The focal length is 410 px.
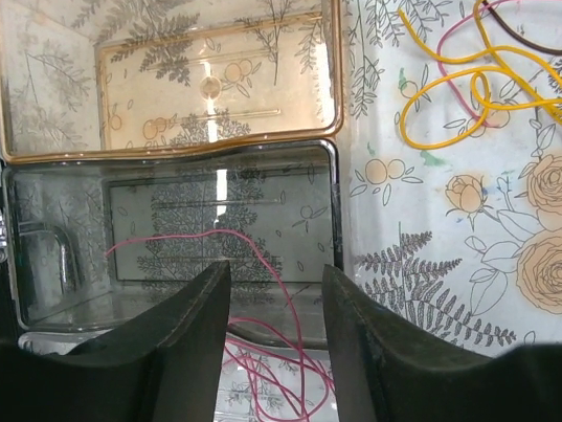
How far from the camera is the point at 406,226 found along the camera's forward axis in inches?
8.18

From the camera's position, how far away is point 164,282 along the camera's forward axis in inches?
9.68

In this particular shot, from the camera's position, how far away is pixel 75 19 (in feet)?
0.718

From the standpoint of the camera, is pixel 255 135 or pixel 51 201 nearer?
pixel 255 135

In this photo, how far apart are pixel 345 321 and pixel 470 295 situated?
0.441ft

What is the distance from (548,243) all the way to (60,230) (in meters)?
0.257

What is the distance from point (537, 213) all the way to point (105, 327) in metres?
0.211

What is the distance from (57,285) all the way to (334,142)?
17.2 cm

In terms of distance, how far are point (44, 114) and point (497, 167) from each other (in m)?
0.229

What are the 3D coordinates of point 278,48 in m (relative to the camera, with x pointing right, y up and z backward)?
(-0.001, 0.086, -0.220)

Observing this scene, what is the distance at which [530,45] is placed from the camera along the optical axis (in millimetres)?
188

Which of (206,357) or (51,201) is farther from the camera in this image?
(51,201)

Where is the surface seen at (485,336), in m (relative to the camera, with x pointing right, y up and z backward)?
(0.101, -0.062, -0.200)

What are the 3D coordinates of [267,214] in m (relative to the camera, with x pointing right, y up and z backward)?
(-0.007, -0.002, -0.227)

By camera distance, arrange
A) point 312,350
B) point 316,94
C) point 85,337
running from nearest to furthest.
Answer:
point 312,350
point 85,337
point 316,94

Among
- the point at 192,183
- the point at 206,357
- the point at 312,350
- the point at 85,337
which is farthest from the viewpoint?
the point at 192,183

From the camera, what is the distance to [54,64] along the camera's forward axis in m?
0.221

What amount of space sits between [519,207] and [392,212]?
58 millimetres

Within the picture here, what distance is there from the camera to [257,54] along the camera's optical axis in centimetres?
22.3

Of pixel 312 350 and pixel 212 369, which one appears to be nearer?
pixel 212 369

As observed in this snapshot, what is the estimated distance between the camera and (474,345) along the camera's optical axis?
0.202 metres

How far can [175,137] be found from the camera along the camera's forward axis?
23.8cm

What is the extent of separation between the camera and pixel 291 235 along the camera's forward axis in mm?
224
